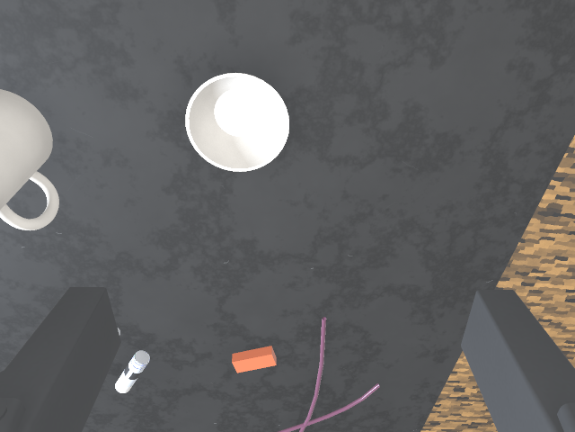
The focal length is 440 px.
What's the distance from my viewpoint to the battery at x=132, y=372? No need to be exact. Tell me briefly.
It's roughly 574 millimeters from the lens.
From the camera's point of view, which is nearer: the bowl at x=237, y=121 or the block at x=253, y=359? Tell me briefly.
The bowl is closer.
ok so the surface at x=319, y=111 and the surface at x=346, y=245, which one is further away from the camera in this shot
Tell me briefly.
the surface at x=346, y=245
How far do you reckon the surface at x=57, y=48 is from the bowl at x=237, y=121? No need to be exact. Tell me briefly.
~162 millimeters
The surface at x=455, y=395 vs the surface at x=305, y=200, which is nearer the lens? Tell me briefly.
That's the surface at x=305, y=200.
